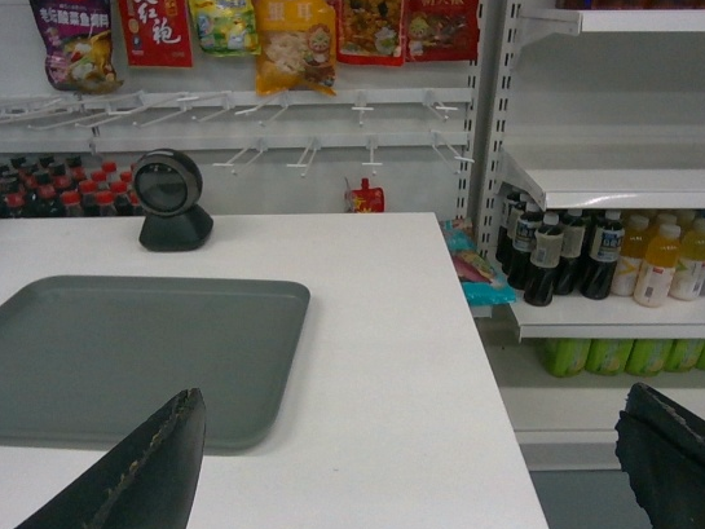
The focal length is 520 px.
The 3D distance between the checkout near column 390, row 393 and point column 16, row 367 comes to 364 mm.
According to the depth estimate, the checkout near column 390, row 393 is 463 mm from the camera.
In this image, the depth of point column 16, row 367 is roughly 500 mm.
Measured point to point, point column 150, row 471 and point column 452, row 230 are 1221 mm apart.
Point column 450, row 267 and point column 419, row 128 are 627 mm apart.
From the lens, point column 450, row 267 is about 678 mm away.
